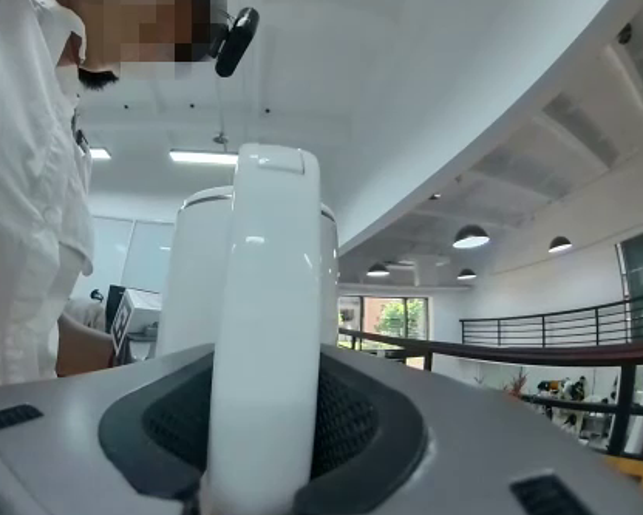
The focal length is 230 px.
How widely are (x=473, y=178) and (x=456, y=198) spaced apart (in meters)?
0.741

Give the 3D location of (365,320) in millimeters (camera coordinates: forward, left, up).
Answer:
(6381, -1197, -1691)

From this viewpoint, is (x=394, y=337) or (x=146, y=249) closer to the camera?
(x=394, y=337)

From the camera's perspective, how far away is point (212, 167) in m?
3.605

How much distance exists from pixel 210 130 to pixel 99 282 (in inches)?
118.72

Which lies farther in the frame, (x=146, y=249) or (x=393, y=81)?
(x=146, y=249)

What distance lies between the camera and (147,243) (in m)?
3.047

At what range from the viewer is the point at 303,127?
307.9 cm

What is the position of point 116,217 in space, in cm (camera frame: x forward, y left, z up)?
(293.0, 340.7, 60.3)

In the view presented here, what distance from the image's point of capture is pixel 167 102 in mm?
2326

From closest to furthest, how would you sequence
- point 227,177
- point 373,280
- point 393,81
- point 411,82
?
point 411,82, point 393,81, point 227,177, point 373,280

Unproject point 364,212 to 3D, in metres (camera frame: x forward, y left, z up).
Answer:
(2.867, -0.527, 0.536)

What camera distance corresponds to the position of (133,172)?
3.149 m

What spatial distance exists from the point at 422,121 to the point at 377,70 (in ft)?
3.867

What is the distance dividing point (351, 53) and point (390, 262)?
491.9 centimetres

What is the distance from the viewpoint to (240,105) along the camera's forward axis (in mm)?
2609

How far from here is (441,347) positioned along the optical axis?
157.3 centimetres

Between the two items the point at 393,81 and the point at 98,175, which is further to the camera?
the point at 98,175

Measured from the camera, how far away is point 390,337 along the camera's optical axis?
7.294 ft

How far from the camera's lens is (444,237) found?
20.403 ft

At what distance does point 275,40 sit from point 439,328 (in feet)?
26.237

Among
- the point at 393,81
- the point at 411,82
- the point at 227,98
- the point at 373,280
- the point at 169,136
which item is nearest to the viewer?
the point at 411,82

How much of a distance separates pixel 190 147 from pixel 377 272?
4.924 meters
